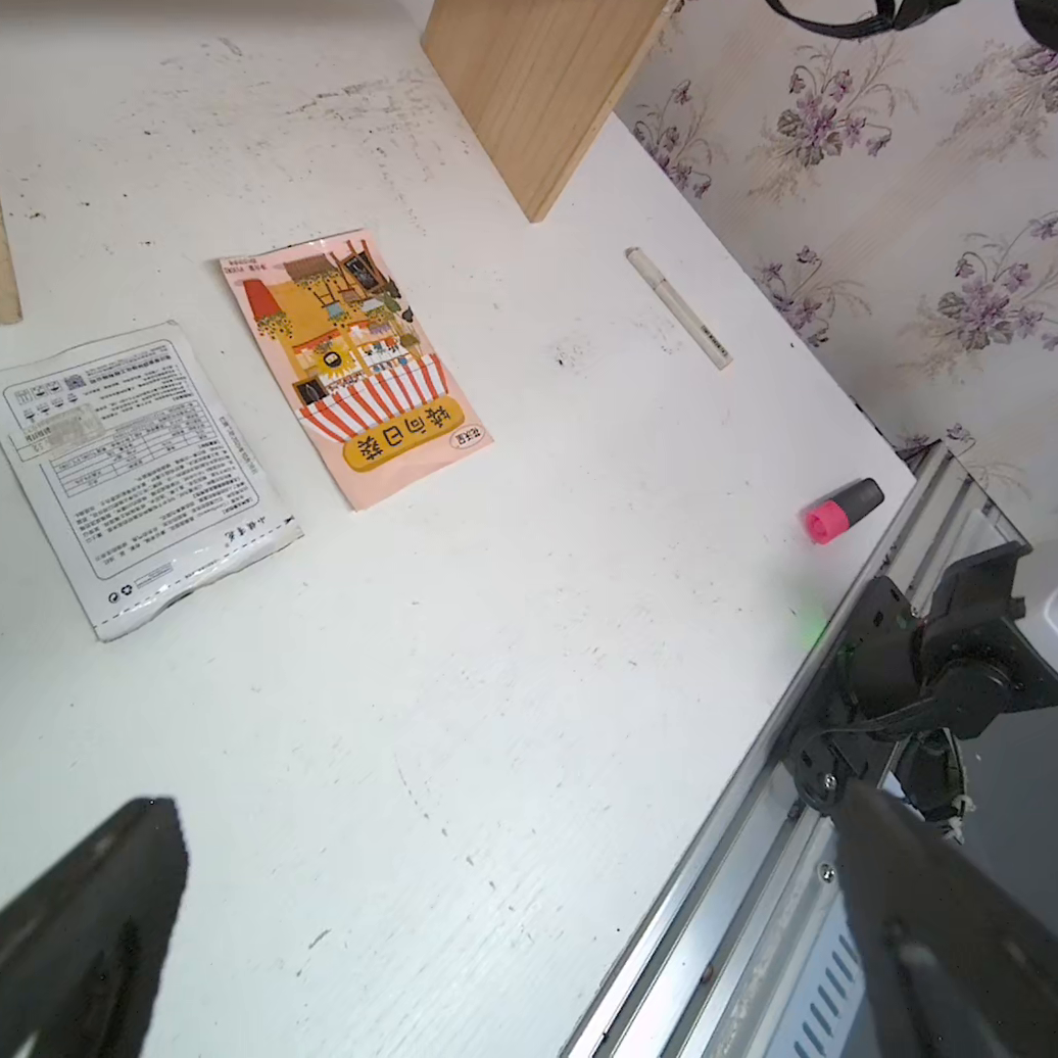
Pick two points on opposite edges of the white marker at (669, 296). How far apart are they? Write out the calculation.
True span ≈ 13.3 cm
Opposite edges: (628, 248), (727, 365)
Span in pixels = √((727 − 628)² + (365 − 248)²) = 153 px
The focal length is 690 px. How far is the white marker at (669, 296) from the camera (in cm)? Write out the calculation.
Depth = focal length × true span ÷ span in pixels = 690 × 13.3 ÷ 153 = 60.0 cm
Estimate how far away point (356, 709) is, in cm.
35.8
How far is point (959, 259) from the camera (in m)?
0.657
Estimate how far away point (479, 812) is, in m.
0.362
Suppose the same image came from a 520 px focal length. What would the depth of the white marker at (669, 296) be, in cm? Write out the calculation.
Depth = focal length × true span ÷ span in pixels = 520 × 13.3 ÷ 153 = 45.2 cm
